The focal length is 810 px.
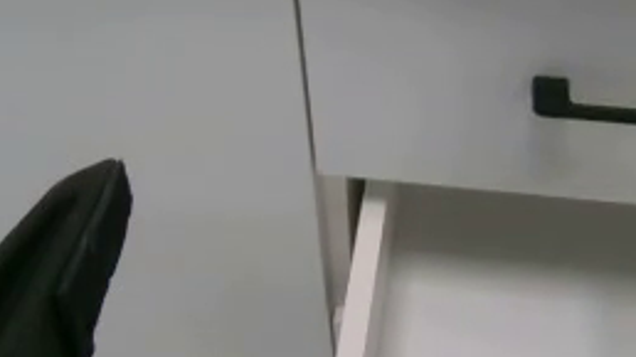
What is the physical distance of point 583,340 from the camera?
0.710 meters

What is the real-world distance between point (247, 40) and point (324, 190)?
0.132m

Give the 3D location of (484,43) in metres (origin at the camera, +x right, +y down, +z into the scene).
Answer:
(0.085, -0.068, 0.404)

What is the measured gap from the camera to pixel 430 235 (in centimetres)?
78.7

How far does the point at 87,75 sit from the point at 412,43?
0.181 metres

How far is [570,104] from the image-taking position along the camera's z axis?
0.419m

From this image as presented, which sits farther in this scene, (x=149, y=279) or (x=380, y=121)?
(x=149, y=279)

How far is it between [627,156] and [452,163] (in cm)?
10.3

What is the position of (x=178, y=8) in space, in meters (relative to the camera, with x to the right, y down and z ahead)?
(-0.068, -0.084, 0.411)

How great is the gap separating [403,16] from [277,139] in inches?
4.76

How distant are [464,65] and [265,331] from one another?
1.073 feet

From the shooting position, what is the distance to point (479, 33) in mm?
399

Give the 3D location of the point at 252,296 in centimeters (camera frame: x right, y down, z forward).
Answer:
(-4.9, 9.3, 62.2)

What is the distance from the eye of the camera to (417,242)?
2.568ft

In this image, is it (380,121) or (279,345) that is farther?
(279,345)

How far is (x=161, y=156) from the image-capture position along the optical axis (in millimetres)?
504

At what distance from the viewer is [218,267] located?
1.945 feet

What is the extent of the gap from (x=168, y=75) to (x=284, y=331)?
0.282 m

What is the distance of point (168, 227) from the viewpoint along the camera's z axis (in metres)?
0.561

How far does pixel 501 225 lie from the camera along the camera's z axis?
79.0 centimetres

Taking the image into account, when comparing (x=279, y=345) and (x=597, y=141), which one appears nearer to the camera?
(x=597, y=141)
